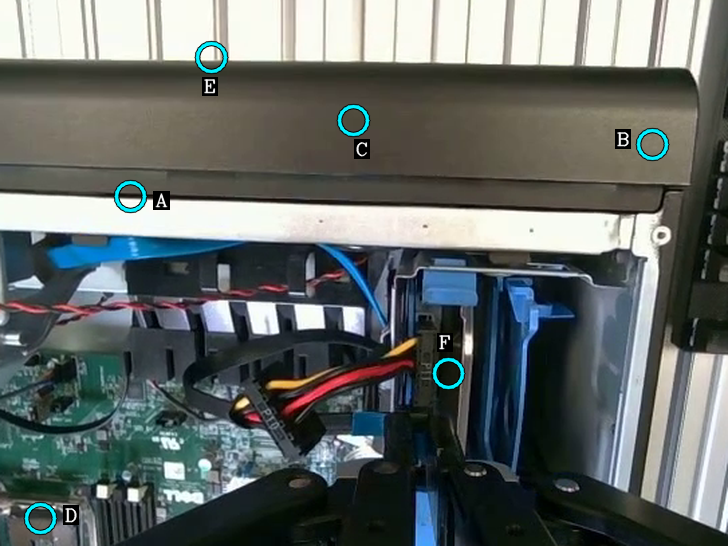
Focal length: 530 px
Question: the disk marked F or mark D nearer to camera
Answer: disk marked F

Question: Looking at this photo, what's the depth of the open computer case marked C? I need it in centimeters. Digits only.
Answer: 13.9

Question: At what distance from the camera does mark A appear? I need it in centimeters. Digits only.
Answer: 15.3

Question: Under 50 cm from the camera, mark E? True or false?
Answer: True

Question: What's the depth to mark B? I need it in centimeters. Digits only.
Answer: 13.2

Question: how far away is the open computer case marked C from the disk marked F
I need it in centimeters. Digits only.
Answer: 8.5

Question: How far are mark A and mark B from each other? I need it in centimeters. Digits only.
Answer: 14.2

